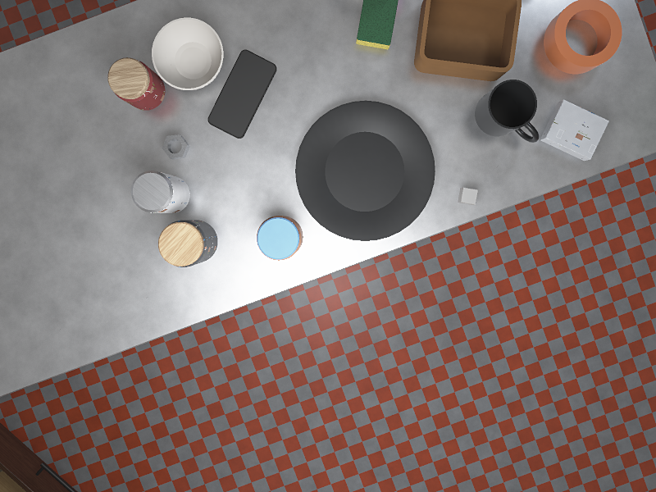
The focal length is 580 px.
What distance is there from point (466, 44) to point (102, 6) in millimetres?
1138

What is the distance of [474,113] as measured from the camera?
101.8 centimetres

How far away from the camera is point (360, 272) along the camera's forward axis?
1681mm

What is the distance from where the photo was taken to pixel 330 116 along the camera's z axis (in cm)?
100.3

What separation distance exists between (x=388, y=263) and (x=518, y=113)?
2.431ft

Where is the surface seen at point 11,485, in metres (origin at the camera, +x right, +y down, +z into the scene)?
(-0.857, 0.650, 1.567)

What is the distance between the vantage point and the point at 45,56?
101.2 cm

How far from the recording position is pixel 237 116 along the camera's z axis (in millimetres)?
1009

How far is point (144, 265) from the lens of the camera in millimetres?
1029

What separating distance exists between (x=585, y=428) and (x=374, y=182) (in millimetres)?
1161

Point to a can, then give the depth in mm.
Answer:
[160, 193], 902 mm

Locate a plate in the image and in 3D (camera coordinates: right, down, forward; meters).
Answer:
(365, 170), at (0.066, -0.132, 1.018)

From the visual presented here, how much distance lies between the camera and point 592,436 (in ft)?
5.595

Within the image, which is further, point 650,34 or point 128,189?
point 650,34

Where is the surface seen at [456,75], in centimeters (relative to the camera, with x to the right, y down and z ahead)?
(22.2, -29.6, 100.2)

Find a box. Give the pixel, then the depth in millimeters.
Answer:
(574, 130), 992 millimeters

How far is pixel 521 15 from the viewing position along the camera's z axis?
3.316ft

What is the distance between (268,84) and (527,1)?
0.476 metres

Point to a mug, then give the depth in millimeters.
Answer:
[507, 110], 1014 millimeters

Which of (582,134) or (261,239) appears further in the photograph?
(582,134)

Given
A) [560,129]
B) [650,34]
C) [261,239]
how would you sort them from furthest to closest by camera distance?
[650,34] > [560,129] > [261,239]
